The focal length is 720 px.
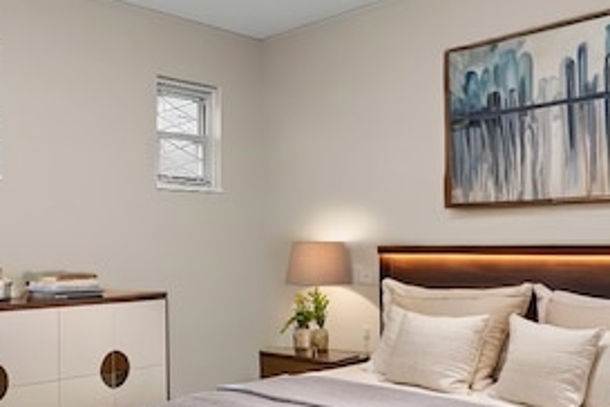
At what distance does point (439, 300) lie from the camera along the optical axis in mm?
3696

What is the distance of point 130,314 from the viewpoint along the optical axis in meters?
3.84

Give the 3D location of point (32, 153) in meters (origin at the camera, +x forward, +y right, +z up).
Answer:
(3.96, -1.52, 0.28)

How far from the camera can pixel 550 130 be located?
3660 millimetres

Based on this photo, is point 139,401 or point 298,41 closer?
point 139,401

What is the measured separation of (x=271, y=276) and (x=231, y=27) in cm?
174

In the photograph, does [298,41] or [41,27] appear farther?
[298,41]

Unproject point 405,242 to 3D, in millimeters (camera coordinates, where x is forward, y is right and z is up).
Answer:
(4260, 584, -232)

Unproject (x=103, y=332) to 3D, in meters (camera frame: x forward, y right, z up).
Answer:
(3.72, -1.06, -0.68)

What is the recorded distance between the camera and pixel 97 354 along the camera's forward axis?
3.69 meters

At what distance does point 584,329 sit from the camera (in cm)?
306

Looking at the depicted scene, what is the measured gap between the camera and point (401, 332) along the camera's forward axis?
135 inches

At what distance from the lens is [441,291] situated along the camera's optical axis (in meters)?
3.77

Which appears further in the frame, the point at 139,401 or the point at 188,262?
the point at 188,262

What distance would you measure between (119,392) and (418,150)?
215 cm

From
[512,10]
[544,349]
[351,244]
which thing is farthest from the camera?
[351,244]

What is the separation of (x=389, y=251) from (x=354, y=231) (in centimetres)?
34

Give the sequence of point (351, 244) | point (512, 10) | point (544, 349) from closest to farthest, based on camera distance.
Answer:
point (544, 349) → point (512, 10) → point (351, 244)

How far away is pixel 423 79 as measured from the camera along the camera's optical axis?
165 inches

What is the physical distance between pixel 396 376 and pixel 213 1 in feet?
8.18

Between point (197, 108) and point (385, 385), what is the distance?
2.46 meters

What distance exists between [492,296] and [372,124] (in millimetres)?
1401

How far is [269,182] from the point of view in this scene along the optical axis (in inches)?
203
